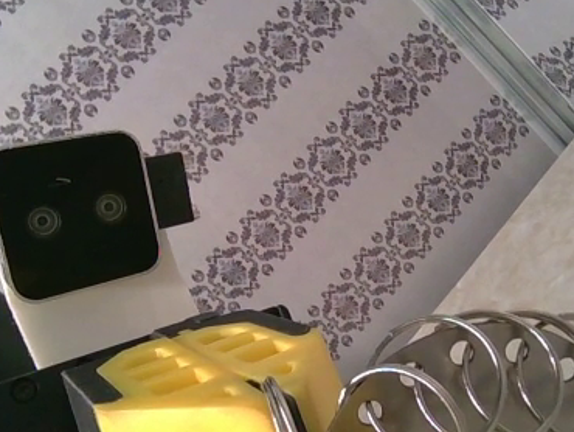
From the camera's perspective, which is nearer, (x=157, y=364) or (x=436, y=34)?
(x=157, y=364)

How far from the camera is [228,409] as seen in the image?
0.325 feet

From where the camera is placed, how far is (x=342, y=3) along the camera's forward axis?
75.2 cm

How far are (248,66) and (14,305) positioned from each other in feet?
1.961

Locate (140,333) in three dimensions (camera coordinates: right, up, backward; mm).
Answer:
(-43, -35, -180)

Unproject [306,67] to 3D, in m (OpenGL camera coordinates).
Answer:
(0.024, 0.177, -0.743)

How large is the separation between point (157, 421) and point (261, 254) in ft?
2.045

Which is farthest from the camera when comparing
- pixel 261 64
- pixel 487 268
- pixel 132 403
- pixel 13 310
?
pixel 261 64

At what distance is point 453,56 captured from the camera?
0.780 meters

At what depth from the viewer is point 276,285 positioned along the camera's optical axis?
729mm

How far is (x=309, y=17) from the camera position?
0.745 meters

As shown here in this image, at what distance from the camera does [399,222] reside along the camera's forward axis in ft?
2.498

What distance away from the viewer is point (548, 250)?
603mm

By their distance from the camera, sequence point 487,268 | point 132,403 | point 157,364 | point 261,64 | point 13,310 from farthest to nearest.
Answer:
point 261,64
point 487,268
point 13,310
point 157,364
point 132,403

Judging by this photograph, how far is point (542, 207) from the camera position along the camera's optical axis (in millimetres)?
685

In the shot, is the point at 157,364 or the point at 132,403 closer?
the point at 132,403

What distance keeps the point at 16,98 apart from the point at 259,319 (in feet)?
2.019

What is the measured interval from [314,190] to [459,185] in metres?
0.192

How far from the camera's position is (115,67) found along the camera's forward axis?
70.0 cm

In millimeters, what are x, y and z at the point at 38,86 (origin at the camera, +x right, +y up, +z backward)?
(-274, 142, -683)

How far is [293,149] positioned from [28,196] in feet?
1.905

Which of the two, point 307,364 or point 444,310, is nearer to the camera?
point 307,364
